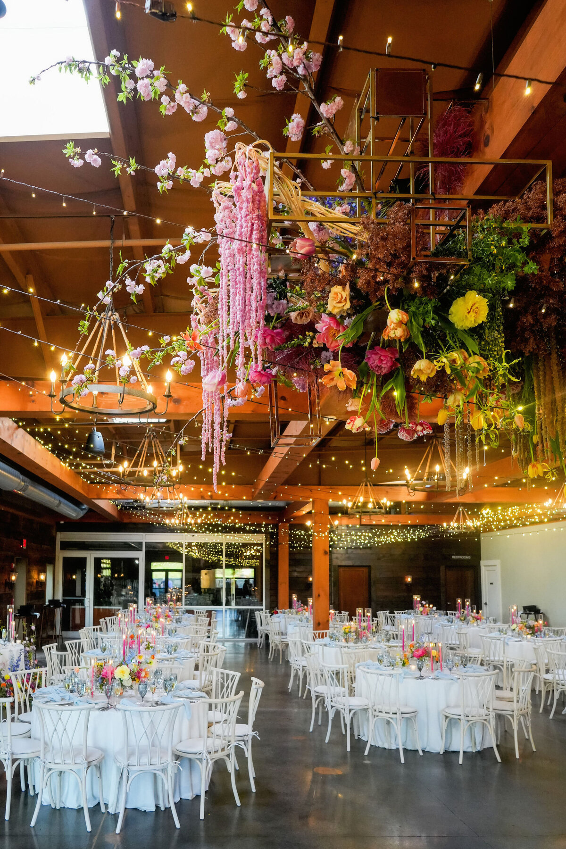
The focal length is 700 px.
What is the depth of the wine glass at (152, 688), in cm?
638.1
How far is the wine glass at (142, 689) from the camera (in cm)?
589.8
